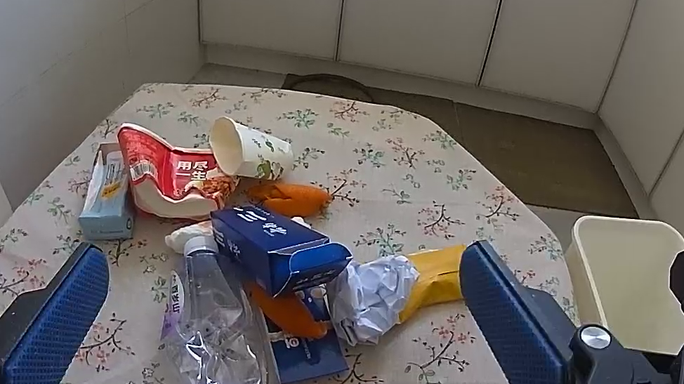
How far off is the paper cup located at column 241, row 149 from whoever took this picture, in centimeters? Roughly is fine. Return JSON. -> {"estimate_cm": 43}
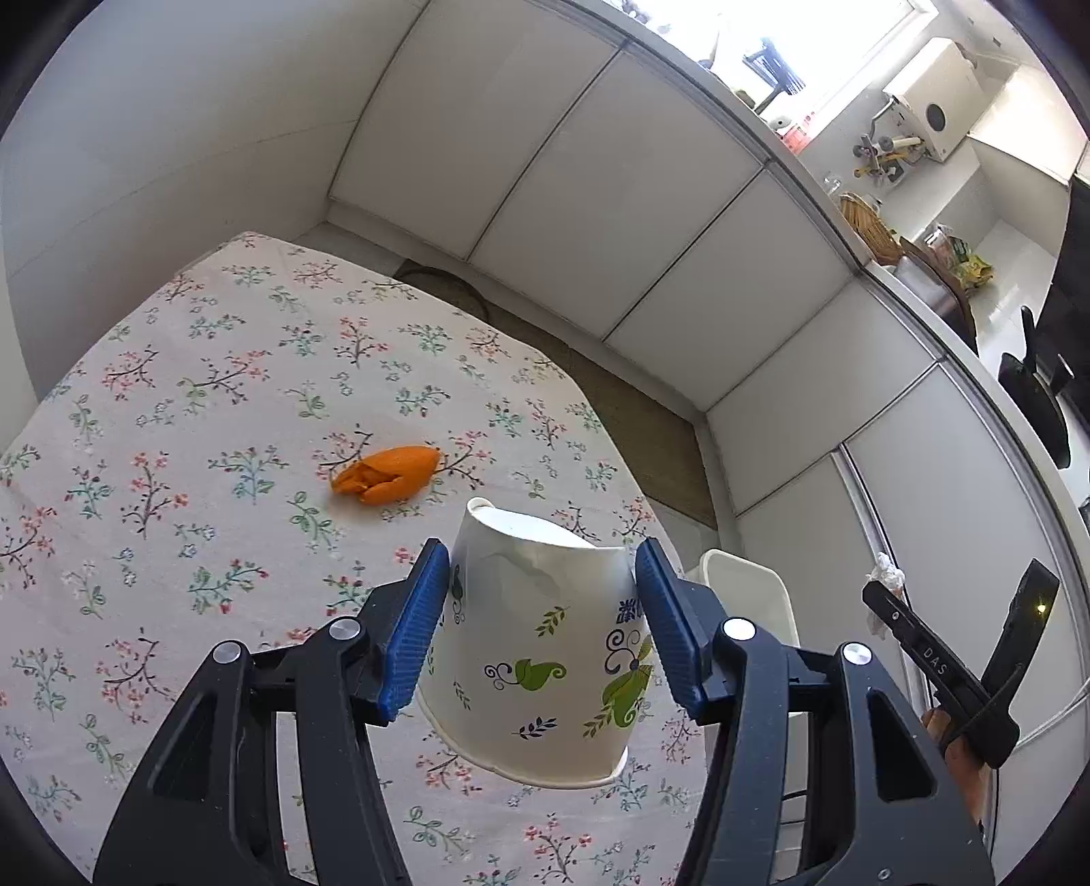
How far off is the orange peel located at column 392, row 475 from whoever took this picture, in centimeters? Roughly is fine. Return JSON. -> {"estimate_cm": 28}
